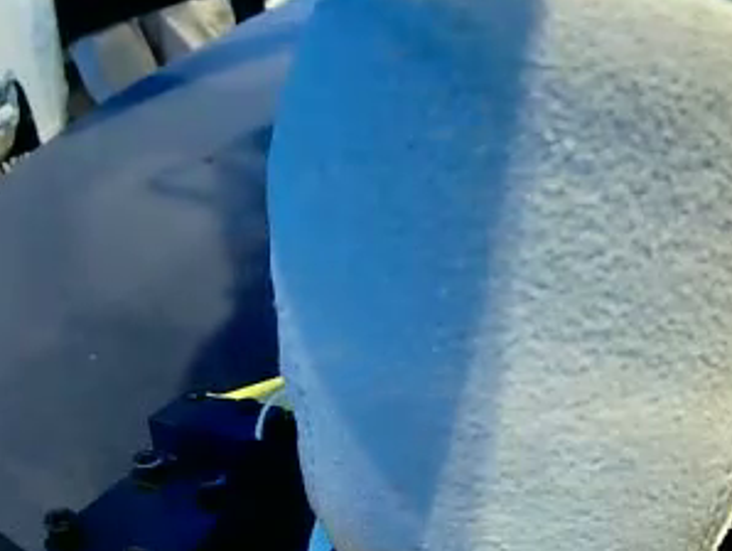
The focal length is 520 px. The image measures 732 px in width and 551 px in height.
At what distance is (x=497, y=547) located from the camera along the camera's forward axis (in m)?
0.05

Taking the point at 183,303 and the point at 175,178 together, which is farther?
the point at 175,178

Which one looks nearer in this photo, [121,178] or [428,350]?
[428,350]

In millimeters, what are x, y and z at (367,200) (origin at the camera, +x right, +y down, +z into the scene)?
(0, -8, 53)

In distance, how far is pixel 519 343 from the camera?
48mm

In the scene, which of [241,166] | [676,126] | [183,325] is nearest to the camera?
[676,126]

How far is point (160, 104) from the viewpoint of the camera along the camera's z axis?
0.41m

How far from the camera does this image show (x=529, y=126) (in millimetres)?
44

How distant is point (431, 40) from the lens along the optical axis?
0.05m

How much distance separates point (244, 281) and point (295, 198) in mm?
154

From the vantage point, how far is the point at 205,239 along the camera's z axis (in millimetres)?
235

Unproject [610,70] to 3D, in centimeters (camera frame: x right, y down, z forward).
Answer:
(2.2, -1.9, 4.1)

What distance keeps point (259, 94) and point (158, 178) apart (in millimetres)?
131

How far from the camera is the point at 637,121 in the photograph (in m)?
0.04

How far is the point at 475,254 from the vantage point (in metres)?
0.05

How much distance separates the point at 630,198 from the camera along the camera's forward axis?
0.04 m

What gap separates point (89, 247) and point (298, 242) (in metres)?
0.23

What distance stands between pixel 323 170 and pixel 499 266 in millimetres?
21

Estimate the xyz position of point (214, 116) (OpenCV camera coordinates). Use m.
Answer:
(-0.117, -0.109, 0.362)

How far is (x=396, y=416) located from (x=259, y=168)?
0.813 feet

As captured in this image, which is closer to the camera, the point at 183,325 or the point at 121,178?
the point at 183,325

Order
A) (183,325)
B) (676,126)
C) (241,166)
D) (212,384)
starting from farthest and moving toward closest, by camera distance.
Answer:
(241,166) → (183,325) → (212,384) → (676,126)

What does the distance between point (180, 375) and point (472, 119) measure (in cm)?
15.5
